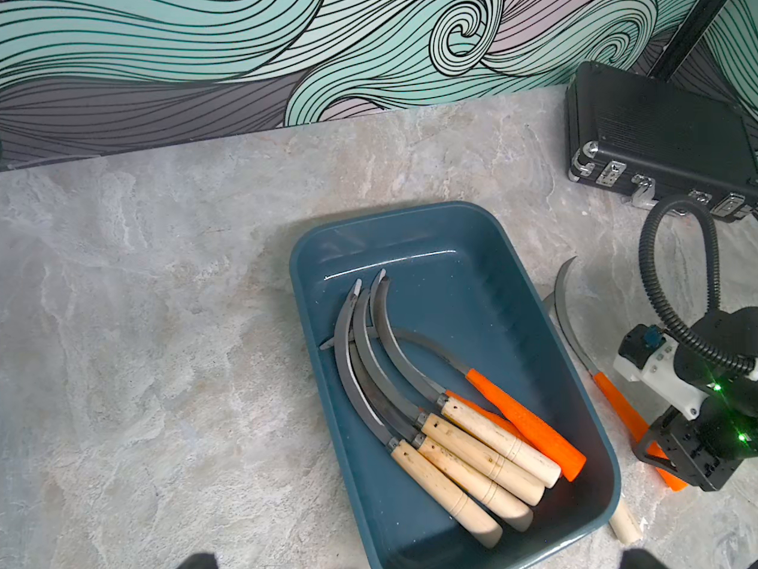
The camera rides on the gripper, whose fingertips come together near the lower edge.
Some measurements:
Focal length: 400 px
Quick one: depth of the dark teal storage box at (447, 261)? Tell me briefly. About 51.6 cm from the camera.
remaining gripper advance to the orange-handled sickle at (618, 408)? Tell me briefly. The orange-handled sickle at (618, 408): 32.2 cm.
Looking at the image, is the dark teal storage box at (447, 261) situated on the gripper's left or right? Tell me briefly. Should be right.
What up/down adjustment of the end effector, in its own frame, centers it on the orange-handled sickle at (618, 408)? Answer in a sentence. Move 20.1 cm down.
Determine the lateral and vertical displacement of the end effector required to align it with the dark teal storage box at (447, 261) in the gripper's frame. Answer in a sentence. It's 3.7 cm right and 6.9 cm down.
